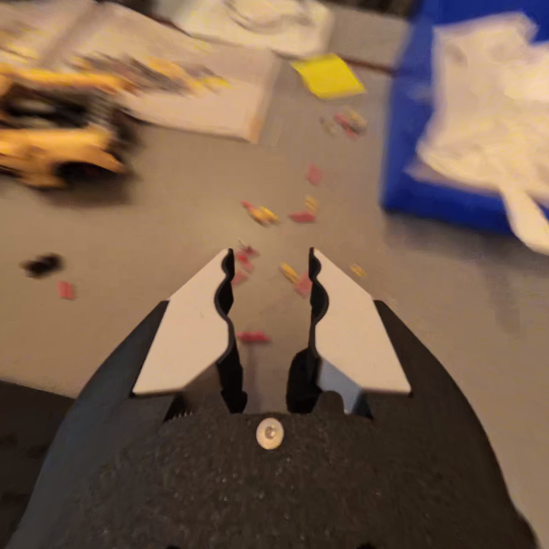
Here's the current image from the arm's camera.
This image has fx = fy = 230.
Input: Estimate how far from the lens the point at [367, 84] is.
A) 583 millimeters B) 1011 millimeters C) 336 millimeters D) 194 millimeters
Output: C)
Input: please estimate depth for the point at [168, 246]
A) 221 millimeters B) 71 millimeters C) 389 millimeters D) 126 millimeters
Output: A)
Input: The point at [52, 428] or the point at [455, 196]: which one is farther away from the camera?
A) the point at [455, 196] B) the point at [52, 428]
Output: A)
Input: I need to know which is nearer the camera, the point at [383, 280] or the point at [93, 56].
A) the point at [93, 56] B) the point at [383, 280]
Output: B)
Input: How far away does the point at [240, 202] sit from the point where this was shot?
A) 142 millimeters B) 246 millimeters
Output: B)
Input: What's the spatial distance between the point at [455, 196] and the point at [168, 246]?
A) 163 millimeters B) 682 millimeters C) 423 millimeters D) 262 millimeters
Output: D)
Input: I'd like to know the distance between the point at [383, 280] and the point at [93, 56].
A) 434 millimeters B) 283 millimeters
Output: A)
